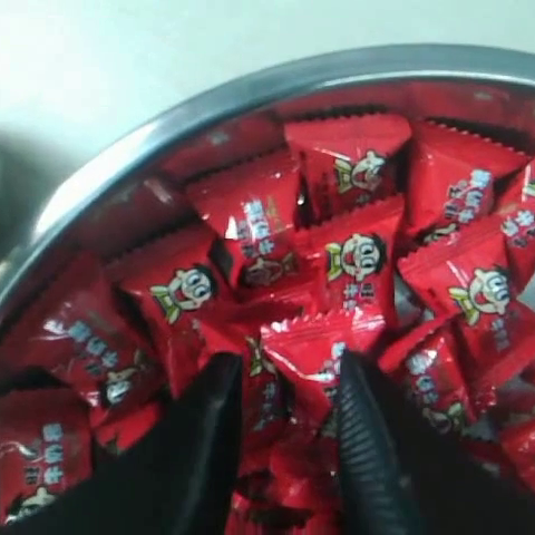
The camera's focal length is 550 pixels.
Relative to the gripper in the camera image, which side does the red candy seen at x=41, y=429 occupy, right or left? Left.
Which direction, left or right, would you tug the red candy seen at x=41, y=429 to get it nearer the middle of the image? Right.
